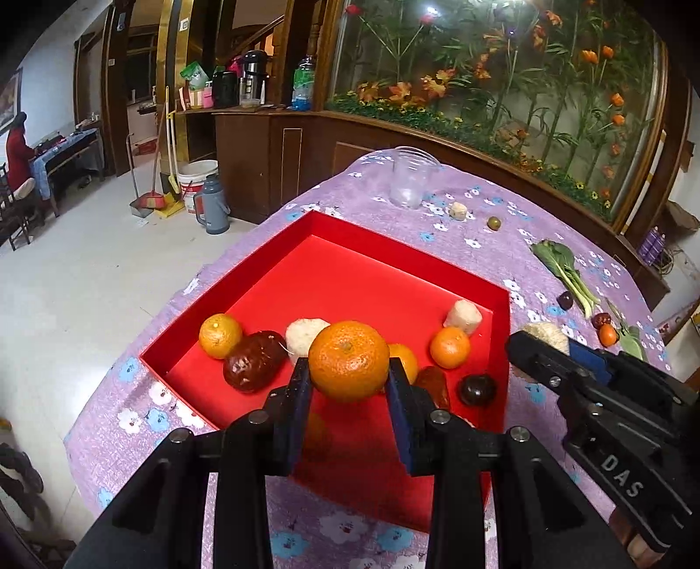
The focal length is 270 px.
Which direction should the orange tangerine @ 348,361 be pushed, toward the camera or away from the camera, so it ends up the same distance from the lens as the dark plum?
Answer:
Away from the camera.
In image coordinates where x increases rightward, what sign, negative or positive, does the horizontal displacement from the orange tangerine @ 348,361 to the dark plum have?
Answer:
Positive.
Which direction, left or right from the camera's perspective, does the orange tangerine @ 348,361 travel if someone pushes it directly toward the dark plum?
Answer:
Right.
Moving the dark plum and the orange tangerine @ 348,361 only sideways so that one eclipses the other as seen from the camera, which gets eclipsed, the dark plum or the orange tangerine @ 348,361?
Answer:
The dark plum.
